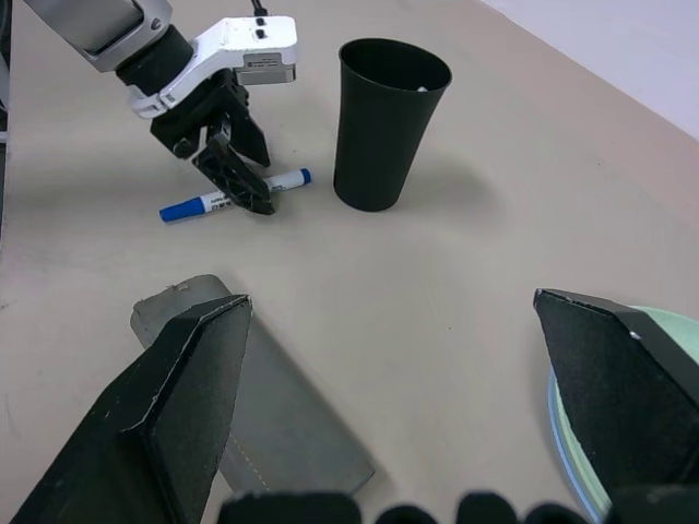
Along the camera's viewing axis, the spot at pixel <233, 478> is 21.1 cm out.
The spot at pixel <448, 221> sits 37.1 cm from the camera.
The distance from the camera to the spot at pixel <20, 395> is 23.1 cm.
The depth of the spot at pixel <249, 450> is 21.3 cm.
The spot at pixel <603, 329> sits 7.8 cm from the camera.
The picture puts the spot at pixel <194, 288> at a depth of 26.3 cm.
